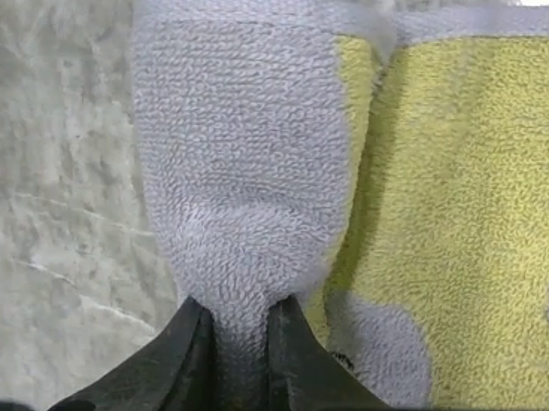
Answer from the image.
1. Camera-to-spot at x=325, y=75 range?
Looking through the camera, the spot at x=325, y=75 is about 12.8 cm away.
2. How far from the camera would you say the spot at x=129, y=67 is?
The distance from the camera to the spot at x=129, y=67 is 17.1 cm.
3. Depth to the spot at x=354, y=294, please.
In this image, the depth of the spot at x=354, y=294 is roughly 15.2 cm.
